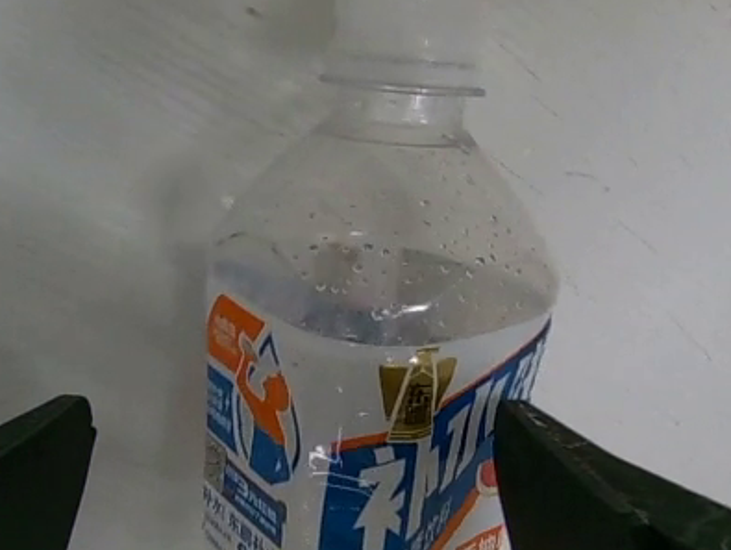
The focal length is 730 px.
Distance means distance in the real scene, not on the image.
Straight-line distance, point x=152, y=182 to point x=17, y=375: six centimetres.
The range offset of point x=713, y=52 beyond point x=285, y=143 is three centimetres.
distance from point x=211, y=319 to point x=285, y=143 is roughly six centimetres
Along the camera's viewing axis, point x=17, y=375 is seventeen centimetres out.
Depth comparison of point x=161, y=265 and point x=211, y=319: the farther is point x=161, y=265.
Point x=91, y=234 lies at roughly seventeen centimetres from the camera.
